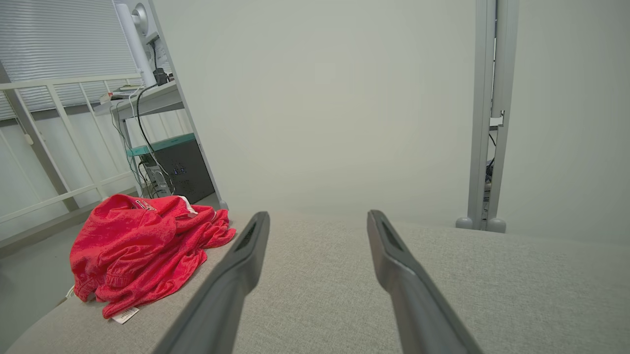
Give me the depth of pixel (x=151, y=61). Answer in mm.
1160
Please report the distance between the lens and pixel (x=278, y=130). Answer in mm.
788
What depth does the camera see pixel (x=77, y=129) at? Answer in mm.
1816
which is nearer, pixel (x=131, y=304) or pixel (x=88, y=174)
pixel (x=131, y=304)
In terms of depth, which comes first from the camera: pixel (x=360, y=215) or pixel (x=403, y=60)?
pixel (x=403, y=60)
